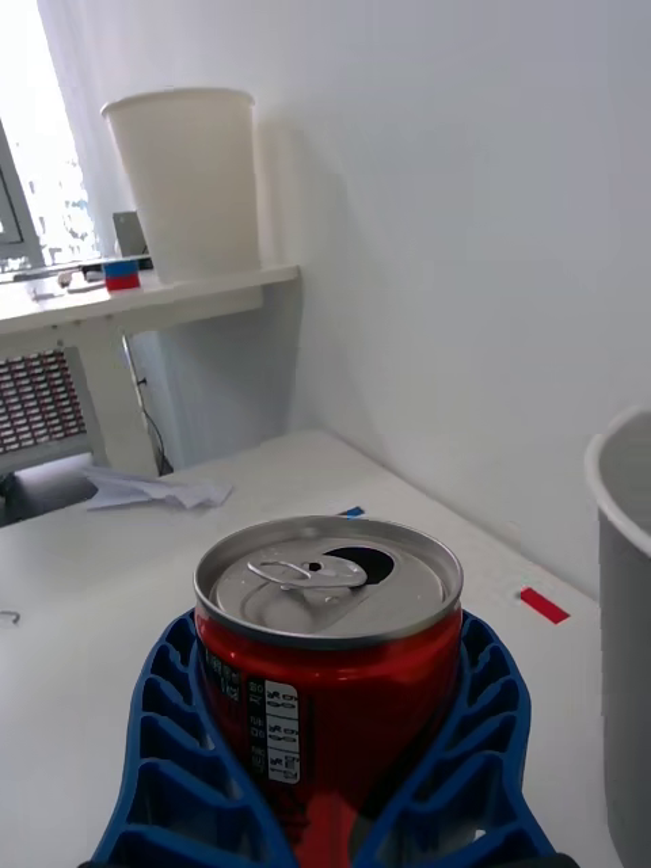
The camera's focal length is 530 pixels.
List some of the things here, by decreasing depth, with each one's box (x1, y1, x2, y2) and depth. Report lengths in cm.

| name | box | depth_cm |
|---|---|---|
| crumpled white paper | [84, 467, 233, 510] | 75.1 |
| white plastic bucket | [102, 88, 260, 283] | 69.7 |
| blue tape piece | [339, 506, 365, 518] | 65.3 |
| red tape piece | [519, 587, 570, 624] | 47.2 |

